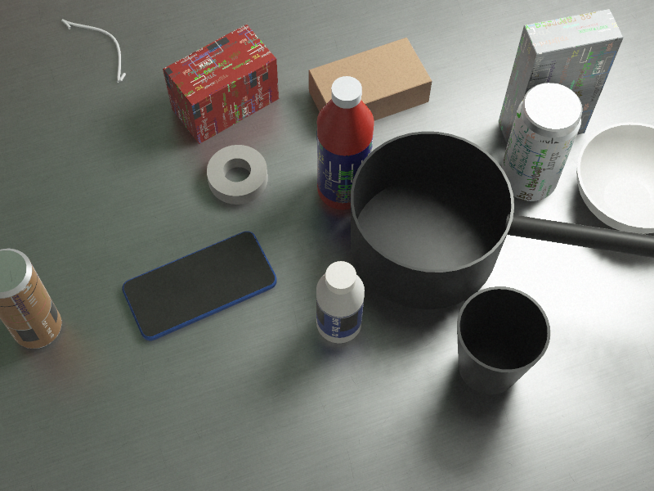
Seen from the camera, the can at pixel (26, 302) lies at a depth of 980mm.
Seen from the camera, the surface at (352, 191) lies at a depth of 1052mm.
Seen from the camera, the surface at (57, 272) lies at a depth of 1112mm.
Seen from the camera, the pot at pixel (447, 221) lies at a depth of 1141mm.
